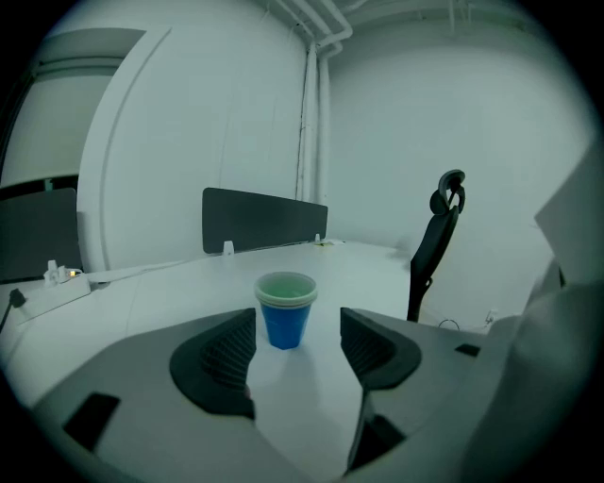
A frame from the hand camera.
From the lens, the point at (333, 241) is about 1050 mm away.
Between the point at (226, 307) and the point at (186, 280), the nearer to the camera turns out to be the point at (226, 307).
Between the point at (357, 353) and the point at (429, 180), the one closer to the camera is the point at (357, 353).
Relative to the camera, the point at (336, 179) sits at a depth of 1092 mm.
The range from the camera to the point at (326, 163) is 1020 mm.
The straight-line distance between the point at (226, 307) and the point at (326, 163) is 1118 mm.
